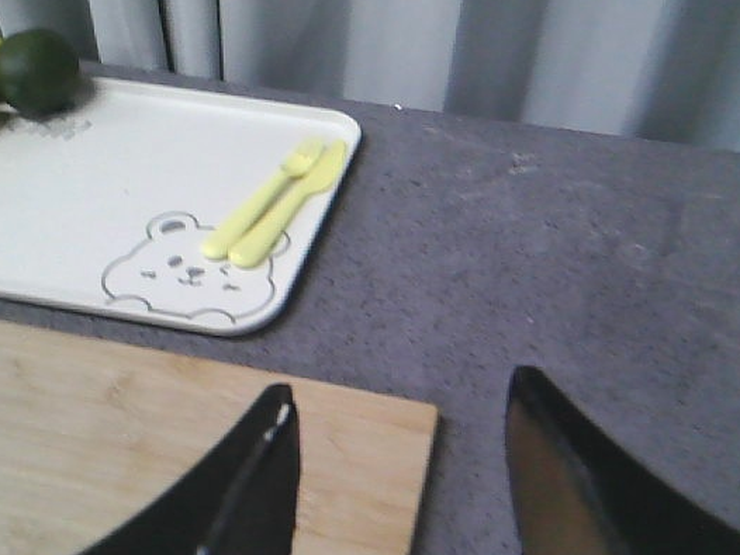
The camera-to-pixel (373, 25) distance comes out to 24.9 in.
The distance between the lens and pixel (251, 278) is 18.4 in.
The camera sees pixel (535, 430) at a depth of 3.8 in.
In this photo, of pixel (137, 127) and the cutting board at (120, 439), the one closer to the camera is the cutting board at (120, 439).
